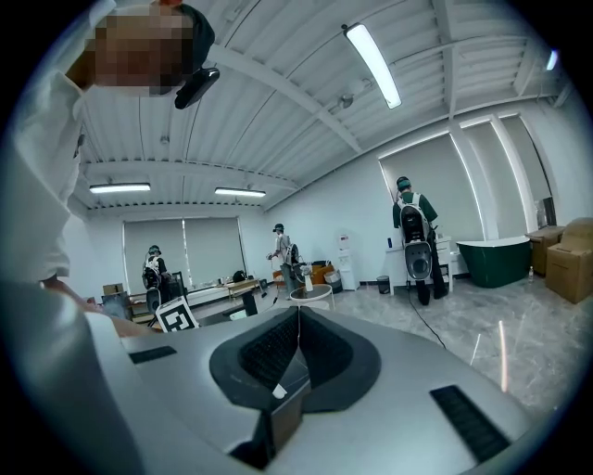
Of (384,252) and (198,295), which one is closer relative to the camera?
(384,252)

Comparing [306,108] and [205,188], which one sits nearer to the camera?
[306,108]

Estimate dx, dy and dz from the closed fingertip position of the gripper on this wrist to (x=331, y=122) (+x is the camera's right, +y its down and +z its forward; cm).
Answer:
(49.1, -175.6, 162.7)

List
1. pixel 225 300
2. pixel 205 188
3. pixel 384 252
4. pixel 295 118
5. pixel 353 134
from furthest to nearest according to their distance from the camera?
pixel 225 300, pixel 205 188, pixel 384 252, pixel 353 134, pixel 295 118

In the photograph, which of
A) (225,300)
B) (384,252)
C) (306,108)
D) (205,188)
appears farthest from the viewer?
(225,300)

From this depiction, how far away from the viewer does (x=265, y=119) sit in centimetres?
162.6

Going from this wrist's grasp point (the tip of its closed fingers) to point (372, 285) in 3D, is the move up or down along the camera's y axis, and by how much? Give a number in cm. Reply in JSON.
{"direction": "down", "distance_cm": 101.2}

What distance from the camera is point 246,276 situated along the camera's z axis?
441.1 cm

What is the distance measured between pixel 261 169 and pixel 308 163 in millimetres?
1081

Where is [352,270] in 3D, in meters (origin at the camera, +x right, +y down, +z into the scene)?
(1.117, 0.708, 2.768)

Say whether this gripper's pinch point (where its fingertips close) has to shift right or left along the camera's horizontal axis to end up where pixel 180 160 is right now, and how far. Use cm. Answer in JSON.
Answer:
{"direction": "left", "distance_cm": 206.9}

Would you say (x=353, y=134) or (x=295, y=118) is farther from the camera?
(x=353, y=134)

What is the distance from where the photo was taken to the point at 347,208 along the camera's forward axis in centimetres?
311.0

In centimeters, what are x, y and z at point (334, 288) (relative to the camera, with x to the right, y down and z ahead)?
(76.5, 111.7, 282.2)

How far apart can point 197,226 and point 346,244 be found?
4.183 meters

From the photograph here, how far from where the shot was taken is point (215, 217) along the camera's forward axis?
408.4cm

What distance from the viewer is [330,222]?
136.33 inches

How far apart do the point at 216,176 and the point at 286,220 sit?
2.552 meters

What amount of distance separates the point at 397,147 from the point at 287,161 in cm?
236.1

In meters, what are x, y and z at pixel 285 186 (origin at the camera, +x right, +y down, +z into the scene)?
(-0.347, -1.313, 3.576)

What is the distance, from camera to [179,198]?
3.006 metres

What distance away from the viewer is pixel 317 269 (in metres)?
3.306

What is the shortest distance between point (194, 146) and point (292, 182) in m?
2.535

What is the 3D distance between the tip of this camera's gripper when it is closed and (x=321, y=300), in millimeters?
2096

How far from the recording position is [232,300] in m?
3.479

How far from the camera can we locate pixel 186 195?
9.886 ft

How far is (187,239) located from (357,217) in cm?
463.1
